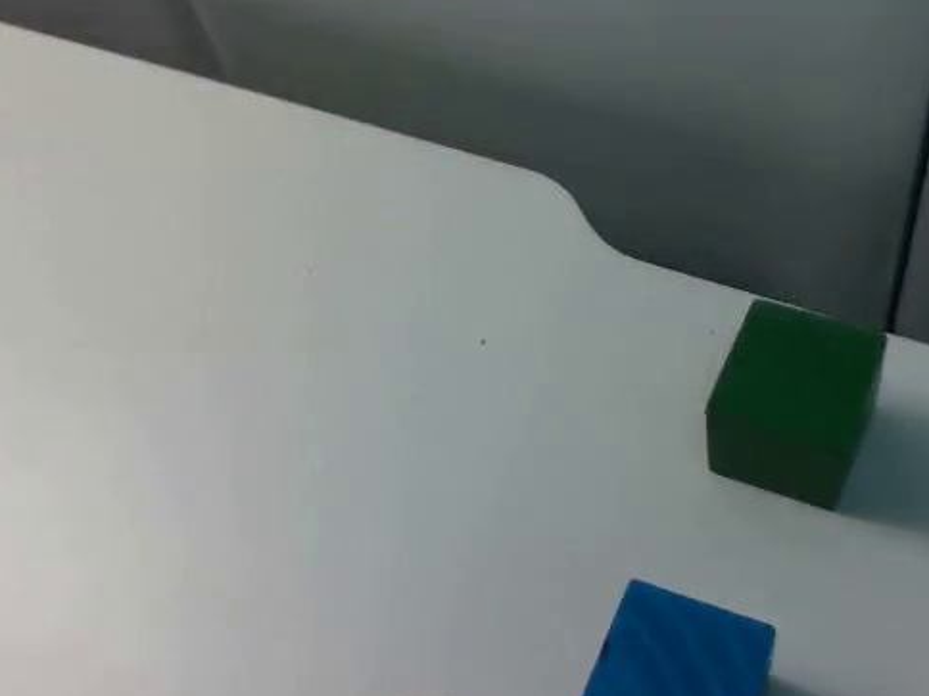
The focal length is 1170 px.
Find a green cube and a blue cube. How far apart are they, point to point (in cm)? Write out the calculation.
Green cube: pixel (791, 399), depth: about 41.0 cm
Blue cube: pixel (676, 685), depth: about 36.3 cm
Gap in the image plane: about 10.3 cm
Depth gap = 41.0 - 36.3 = 4.7 cm
Distance = sqrt(gap in the image plane^2 + depth gap^2) = sqrt(10.3^2 + 4.7^2) = 11.3 cm
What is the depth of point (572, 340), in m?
0.498
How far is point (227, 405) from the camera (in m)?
0.513
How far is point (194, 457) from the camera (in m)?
0.502
